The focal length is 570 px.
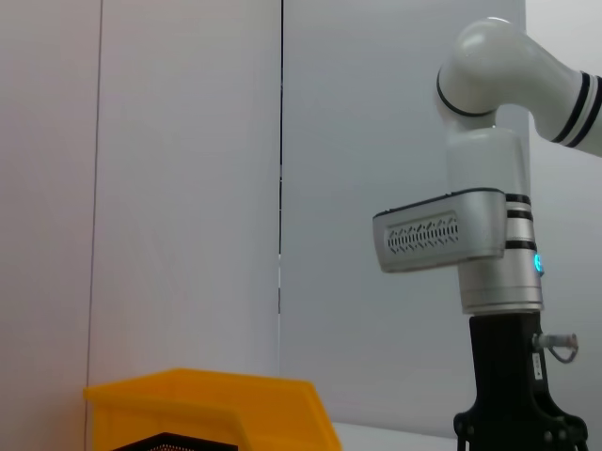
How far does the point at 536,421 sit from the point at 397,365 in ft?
1.511

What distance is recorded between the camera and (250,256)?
2.983 feet

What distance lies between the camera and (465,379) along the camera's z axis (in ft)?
2.760

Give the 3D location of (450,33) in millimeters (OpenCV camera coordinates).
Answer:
(238, -299, 885)

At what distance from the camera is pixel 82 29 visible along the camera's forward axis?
635 millimetres

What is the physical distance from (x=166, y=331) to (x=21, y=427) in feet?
0.693

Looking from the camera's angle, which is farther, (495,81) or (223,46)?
(223,46)

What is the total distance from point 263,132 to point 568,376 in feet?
4.416

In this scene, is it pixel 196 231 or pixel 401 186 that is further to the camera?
pixel 401 186

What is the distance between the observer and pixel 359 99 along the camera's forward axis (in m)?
0.944

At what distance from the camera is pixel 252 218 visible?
36.17 inches

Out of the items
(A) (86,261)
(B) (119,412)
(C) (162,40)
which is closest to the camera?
(B) (119,412)

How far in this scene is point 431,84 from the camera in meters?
0.892

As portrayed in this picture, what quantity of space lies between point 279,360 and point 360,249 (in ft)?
0.778

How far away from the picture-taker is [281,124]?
100.4cm

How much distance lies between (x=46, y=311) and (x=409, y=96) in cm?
61.4

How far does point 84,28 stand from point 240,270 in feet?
1.324

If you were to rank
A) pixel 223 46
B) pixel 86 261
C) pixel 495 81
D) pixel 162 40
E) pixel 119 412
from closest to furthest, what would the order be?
pixel 495 81 → pixel 119 412 → pixel 86 261 → pixel 162 40 → pixel 223 46

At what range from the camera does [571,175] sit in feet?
5.833

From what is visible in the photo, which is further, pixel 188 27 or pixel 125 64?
pixel 188 27

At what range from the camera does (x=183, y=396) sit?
0.661 metres

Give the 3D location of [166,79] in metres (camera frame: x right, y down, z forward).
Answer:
(-0.167, -0.194, 0.749)

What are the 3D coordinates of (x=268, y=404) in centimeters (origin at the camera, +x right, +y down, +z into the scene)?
(-2.8, 18.7, 60.9)
